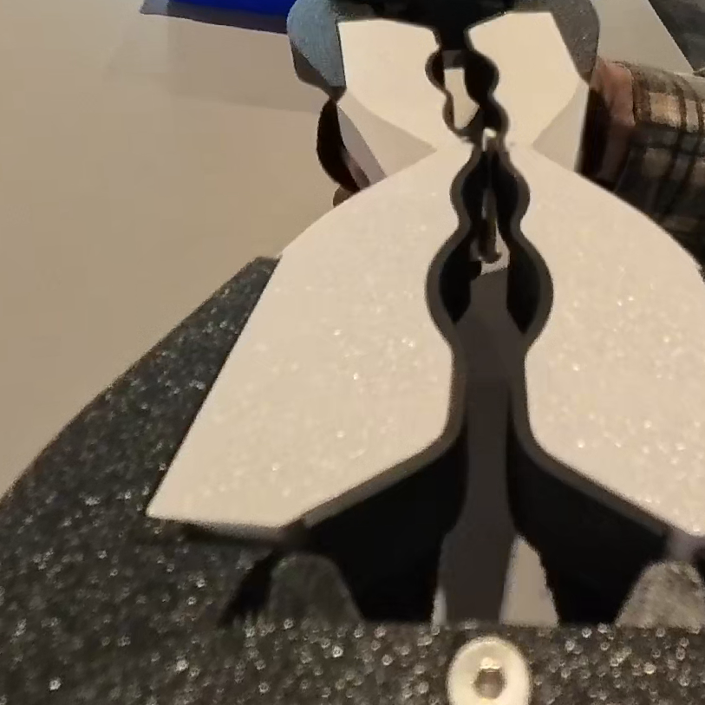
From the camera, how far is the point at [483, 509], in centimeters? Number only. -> 28
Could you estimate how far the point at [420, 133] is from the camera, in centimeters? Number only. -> 15
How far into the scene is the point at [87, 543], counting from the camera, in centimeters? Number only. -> 7
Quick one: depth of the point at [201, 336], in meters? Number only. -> 0.09
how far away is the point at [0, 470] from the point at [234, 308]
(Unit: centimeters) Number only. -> 22
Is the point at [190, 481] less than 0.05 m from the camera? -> no
